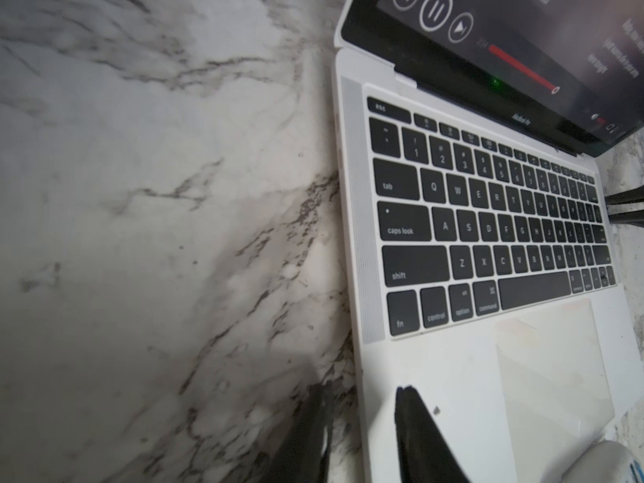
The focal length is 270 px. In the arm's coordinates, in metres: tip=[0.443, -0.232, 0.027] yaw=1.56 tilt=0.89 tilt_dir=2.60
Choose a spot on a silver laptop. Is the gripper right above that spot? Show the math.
Silver laptop: at (486, 96)
Spot straight below the gripper: (345, 391)
Offset right in the image ≈ 0.074 m
Offset up in the image ≈ 0.144 m
Image right, in the arm's axes = (cos(yaw), sin(yaw)) = (cos(1.56), sin(1.56)) = (0.011, 1.000)
Image up, in the arm's axes = (-sin(yaw), cos(yaw)) = (-1.000, 0.011)
Move = offset right × image right + offset up × image up = 0.074 × (0.011, 1.000) + 0.144 × (-1.000, 0.011) = (-0.143, 0.076) m
New position = tip + move = (0.443, -0.232) + (-0.143, 0.076) = (0.300, -0.156) m
Length of the move = √((-0.143)² + 0.076²) = 0.162 m
Lined up (within 0.02 m)? 0.162 ≥ 0.02, so no
